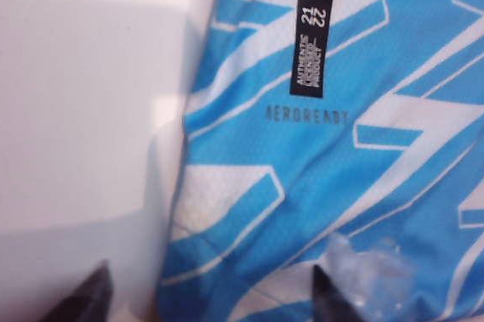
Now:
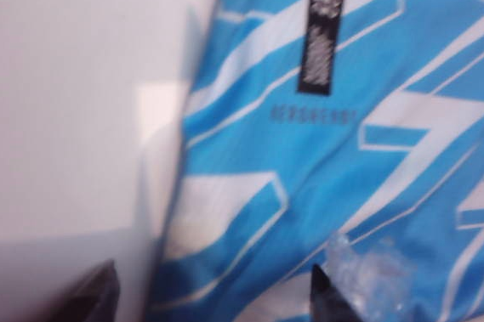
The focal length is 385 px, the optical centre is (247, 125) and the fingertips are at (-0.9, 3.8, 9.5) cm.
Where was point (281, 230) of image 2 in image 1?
[281, 218]
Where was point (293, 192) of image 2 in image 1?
[290, 184]
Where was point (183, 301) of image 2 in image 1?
[189, 275]
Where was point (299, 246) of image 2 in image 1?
[298, 234]
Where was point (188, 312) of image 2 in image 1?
[194, 286]
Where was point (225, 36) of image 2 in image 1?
[220, 44]
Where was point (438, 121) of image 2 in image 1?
[431, 123]
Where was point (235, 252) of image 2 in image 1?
[236, 234]
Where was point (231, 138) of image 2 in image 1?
[229, 133]
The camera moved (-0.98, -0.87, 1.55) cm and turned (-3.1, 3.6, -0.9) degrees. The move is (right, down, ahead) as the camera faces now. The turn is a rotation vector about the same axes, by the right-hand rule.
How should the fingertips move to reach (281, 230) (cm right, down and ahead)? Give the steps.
Same point in image 1: (281, 218)
Lens distortion: small
Without the rotation = (281, 218) rotated by (3.1, -3.6, 0.9) degrees = (255, 196)
Parallax in y = 196 - 230 = -34 px
Pixels from centre = 196 - 125 = 71 px
Depth = (focal length · move down - pixels from centre · move ahead) / parallax = (385 · (-0.87) - 71 · 1.55) / (-34) = (-334.95 - 110.05) / (-34) = -445 / (-34) = 13.1 cm
Right of the camera = (x - centre x) · depth / focal length = (281 - 247) · 13.1 / 385 = 1.2 cm
Down from the camera = (y - centre y) · depth / focal length = (230 - 125) · 13.1 / 385 = 3.6 cm
From the fingertips = (right, down, depth) - fingertips = (1.2, 3.6, 13.1) - (-0.9, 3.8, 9.5) = (2.1, -0.2, 3.6) cm
If I closed now, would that point be between the fingertips? no
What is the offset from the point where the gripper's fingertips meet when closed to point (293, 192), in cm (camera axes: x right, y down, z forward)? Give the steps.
Same point in image 1: (290, 184)
Lens distortion: small
Without the rotation = (290, 184) rotated by (3.1, -3.6, 0.9) degrees = (265, 163)
Parallax in y = 163 - 192 = -29 px
Pixels from centre = 163 - 125 = 38 px
Depth = (focal length · move down - pixels from centre · move ahead) / parallax = (385 · (-0.87) - 38 · 1.55) / (-29) = (-334.95 - 58.9) / (-29) = -393.85 / (-29) = 13.6 cm
Right of the camera = (x - centre x) · depth / focal length = (293 - 247) · 13.6 / 385 = 1.6 cm
Down from the camera = (y - centre y) · depth / focal length = (192 - 125) · 13.6 / 385 = 2.4 cm
From the fingertips = (right, down, depth) - fingertips = (1.6, 2.4, 13.6) - (-0.9, 3.8, 9.5) = (2.5, -1.4, 4.1) cm
If I closed now, would that point be between the fingertips? no
